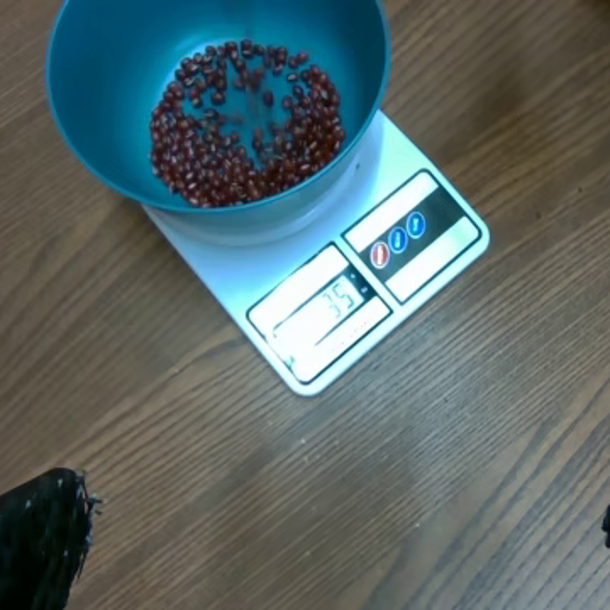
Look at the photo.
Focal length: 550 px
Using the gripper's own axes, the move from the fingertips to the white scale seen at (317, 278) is 2.3 cm to the left, 5.6 cm down and 22.8 cm forward.
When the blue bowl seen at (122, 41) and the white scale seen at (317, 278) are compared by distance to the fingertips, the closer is the white scale.
